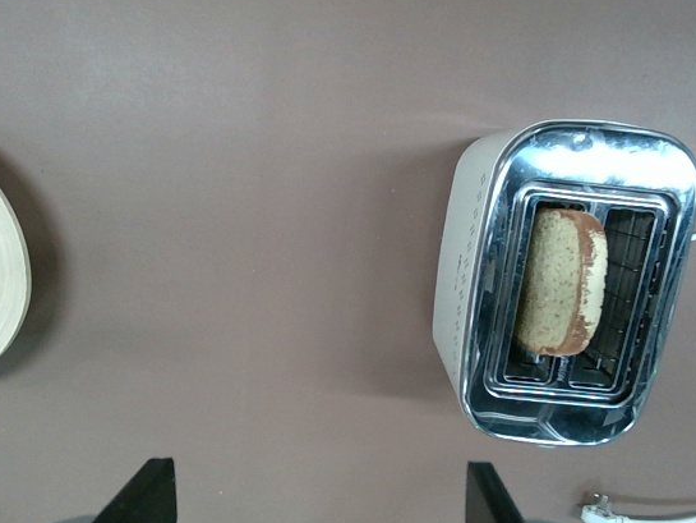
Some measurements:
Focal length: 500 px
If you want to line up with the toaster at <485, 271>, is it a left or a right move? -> Going by the photo, right.
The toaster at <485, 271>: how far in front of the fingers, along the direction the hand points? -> The toaster at <485, 271>: 20.6 cm.
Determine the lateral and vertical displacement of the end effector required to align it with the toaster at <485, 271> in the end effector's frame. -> Move 10.7 cm right and 5.1 cm up.
